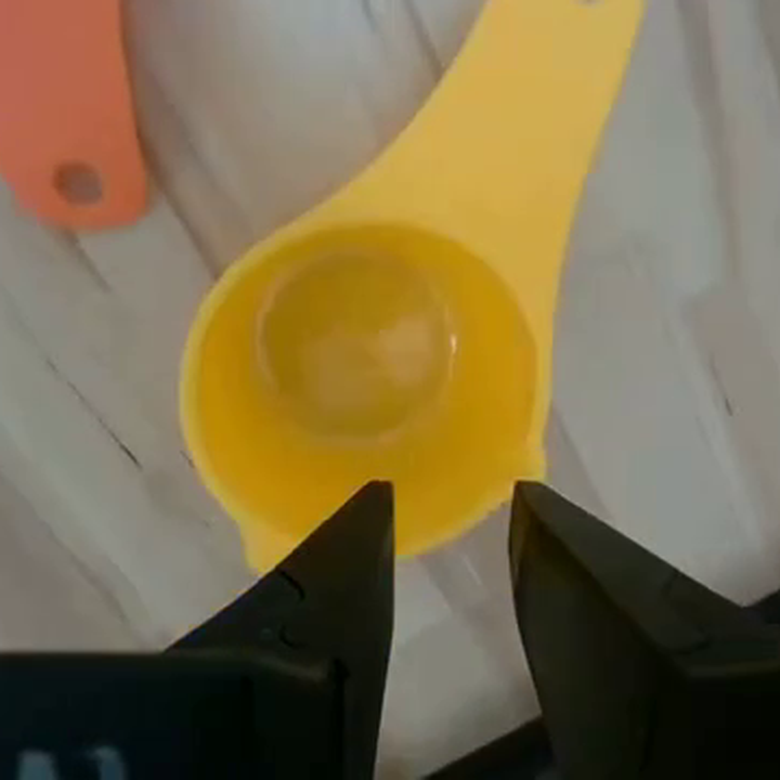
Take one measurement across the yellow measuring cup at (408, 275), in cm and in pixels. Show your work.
Real size ~ 6.0 cm
Edge pixels: (259, 244), (554, 307)
Size in pixels = sqrt((554 - 259)**2 + (307 - 244)**2) = 302 px
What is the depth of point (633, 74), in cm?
17.5
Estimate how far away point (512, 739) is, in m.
0.238
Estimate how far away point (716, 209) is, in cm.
19.0
